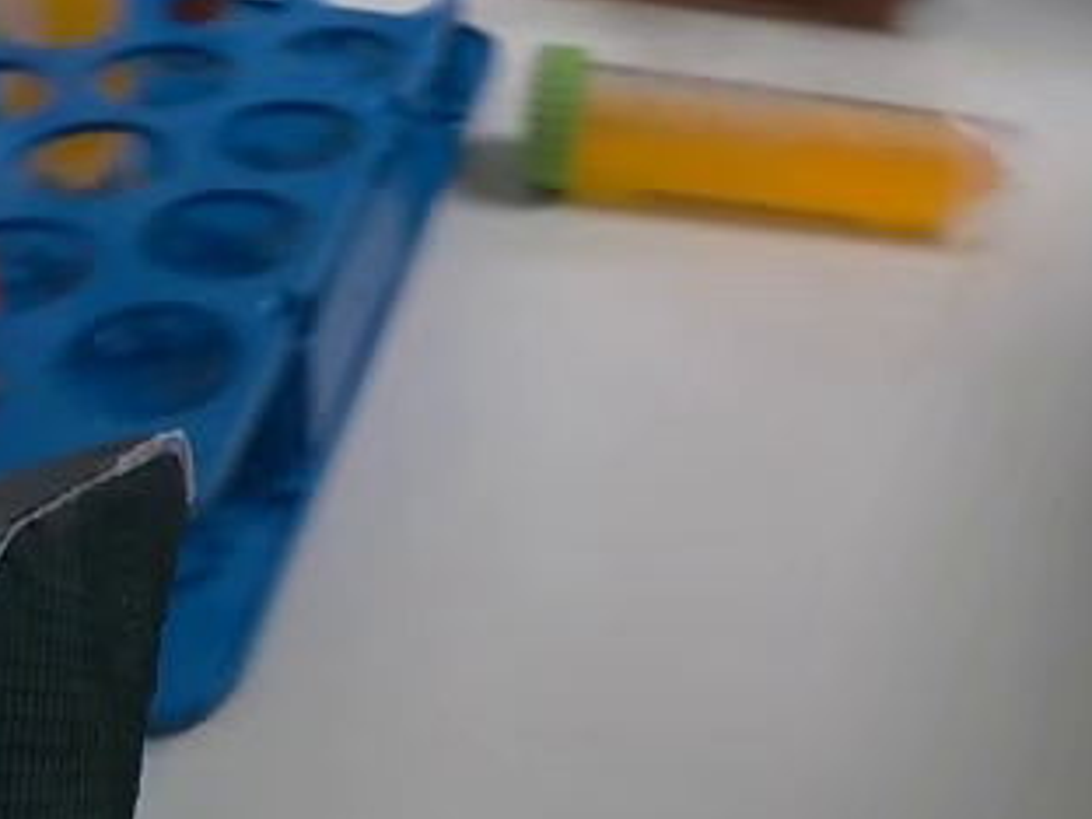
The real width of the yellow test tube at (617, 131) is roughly 2.8 cm.
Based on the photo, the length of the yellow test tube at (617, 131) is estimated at 10.8 cm.
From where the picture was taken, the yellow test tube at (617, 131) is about 32.4 cm away.
